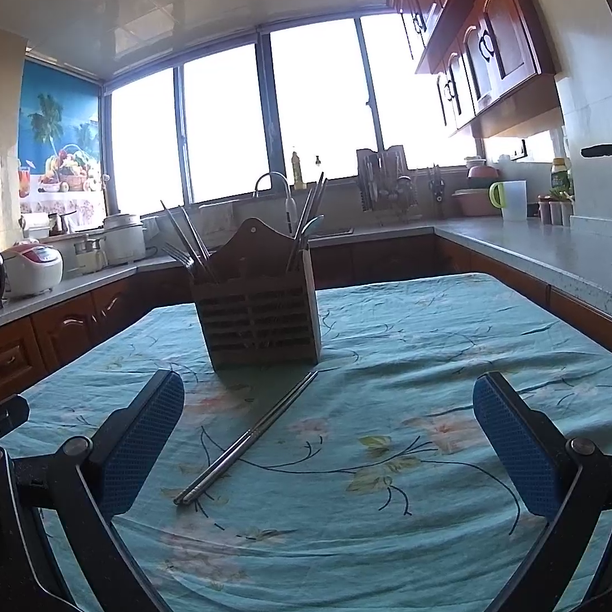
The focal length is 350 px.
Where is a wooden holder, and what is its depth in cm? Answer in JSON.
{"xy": [261, 315], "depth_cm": 40.7}
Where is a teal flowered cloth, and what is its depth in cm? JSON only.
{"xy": [374, 501], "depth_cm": 18.5}
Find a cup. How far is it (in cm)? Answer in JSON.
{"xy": [508, 195], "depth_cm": 120.6}
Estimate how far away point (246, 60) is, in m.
2.025
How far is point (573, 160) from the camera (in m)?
0.744
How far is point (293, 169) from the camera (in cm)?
192.0
